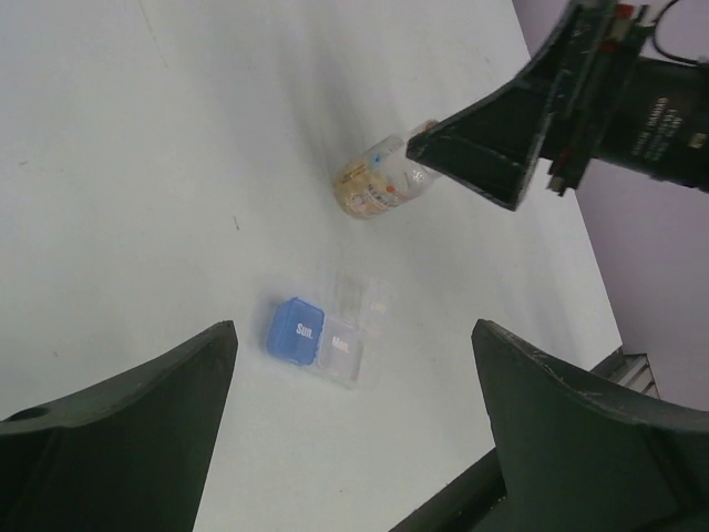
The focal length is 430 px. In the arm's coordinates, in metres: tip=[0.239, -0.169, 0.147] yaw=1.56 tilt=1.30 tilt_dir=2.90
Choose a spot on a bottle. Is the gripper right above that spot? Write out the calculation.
Bottle: pixel (380, 180)
Going straight down, the gripper lands at: (200, 362)
Gap right in the image ≈ 0.104 m
Gap up in the image ≈ 0.138 m
Image right, in the arm's axes = (cos(yaw), sin(yaw)) = (cos(1.56), sin(1.56)) = (0.011, 1.000)
Image up, in the arm's axes = (-sin(yaw), cos(yaw)) = (-1.000, 0.011)
Move = gap right · image right + gap up · image up = 0.104 · (0.011, 1.000) + 0.138 · (-1.000, 0.011) = (-0.137, 0.106) m
Target = tip + move = (0.239, -0.169) + (-0.137, 0.106) = (0.102, -0.063) m
Distance to move = √((-0.137)² + 0.106²) = 0.173 m
Lined up (within 0.02 m)? 0.173 ≥ 0.02, so no
